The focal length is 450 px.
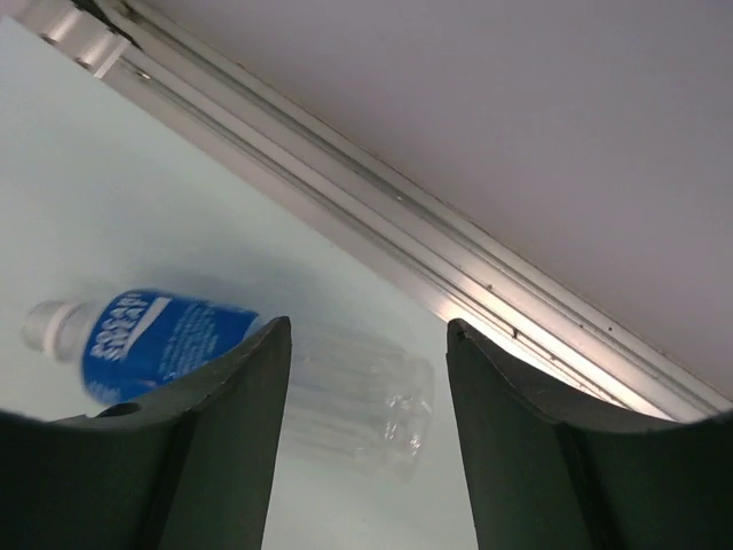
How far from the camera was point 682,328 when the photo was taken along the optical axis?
0.865 feet

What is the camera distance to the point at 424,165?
278mm

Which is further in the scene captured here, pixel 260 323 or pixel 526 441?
pixel 260 323

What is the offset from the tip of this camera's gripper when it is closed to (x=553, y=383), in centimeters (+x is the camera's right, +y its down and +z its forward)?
(3.9, 0.5, -5.8)

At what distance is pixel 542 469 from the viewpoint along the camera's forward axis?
6.7 centimetres

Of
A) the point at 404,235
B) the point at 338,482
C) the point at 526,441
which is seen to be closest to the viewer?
the point at 526,441

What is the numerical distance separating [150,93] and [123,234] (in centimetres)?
9.5

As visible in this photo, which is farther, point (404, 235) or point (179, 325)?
point (404, 235)

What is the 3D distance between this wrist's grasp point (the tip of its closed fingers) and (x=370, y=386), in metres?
0.116

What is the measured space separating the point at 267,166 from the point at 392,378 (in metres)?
0.150

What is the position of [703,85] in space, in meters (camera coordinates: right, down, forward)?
(0.099, -0.058, 0.133)

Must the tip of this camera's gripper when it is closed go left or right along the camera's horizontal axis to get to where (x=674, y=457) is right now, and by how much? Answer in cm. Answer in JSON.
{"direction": "right", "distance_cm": 3.0}

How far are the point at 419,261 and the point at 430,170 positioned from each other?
0.057 metres

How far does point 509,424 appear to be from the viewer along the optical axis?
0.083m

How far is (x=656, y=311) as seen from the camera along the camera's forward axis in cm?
26.4

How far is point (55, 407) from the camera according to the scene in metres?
0.252

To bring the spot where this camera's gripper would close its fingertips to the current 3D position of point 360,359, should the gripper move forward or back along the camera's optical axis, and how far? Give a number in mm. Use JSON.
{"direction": "forward", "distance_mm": 108}

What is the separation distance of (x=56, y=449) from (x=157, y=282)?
23.6cm

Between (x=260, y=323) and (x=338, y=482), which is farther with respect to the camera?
(x=338, y=482)

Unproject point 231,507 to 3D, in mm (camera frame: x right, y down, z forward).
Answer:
(-27, 45, 87)

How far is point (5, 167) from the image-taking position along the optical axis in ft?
0.874

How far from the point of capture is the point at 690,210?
176 millimetres

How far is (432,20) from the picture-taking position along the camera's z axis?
0.172 metres

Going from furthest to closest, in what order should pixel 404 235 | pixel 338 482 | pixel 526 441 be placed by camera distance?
pixel 404 235, pixel 338 482, pixel 526 441

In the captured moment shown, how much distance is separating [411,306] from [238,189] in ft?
0.408

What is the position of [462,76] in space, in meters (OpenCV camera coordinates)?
(0.038, -0.085, 0.188)

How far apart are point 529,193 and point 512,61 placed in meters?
0.082
